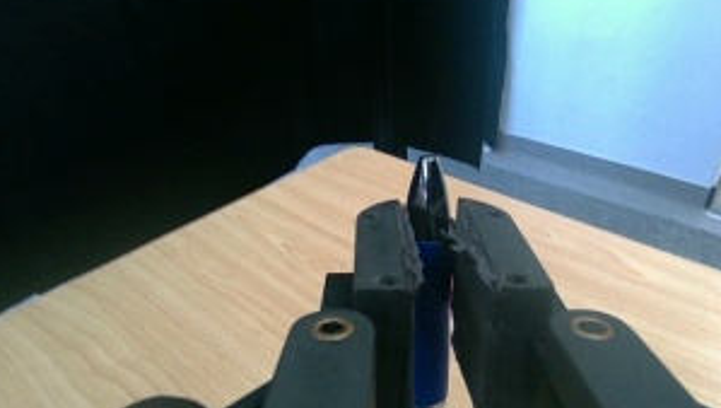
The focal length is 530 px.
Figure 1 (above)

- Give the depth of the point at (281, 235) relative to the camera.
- 51.4 cm.
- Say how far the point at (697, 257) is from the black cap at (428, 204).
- 165.8 cm.
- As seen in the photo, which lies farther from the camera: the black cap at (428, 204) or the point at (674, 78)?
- The point at (674, 78).
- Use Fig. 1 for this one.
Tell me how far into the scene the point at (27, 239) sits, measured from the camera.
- 109.2 cm.
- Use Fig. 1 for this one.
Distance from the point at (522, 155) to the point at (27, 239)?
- 163.1 cm.
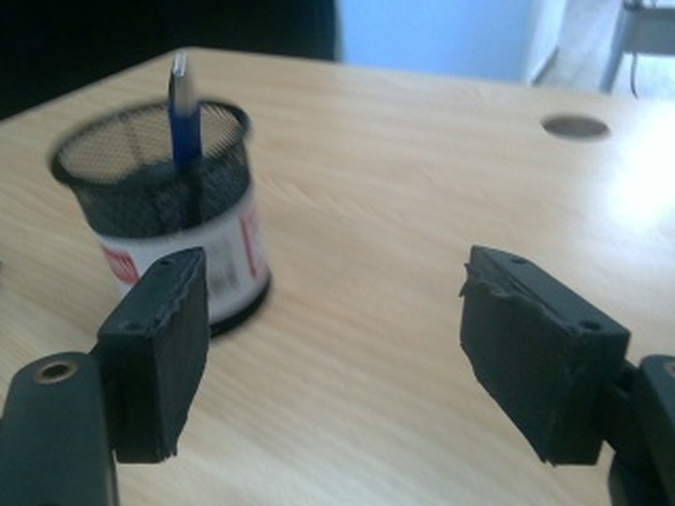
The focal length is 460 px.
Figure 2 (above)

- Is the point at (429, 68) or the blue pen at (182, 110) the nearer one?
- The blue pen at (182, 110).
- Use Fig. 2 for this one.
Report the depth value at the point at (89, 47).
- 120.5 cm.
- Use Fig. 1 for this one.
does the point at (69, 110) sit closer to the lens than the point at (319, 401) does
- No.
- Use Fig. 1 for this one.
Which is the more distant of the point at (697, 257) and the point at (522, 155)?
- The point at (522, 155).
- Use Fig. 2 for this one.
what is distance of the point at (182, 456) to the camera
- 18.6 cm.
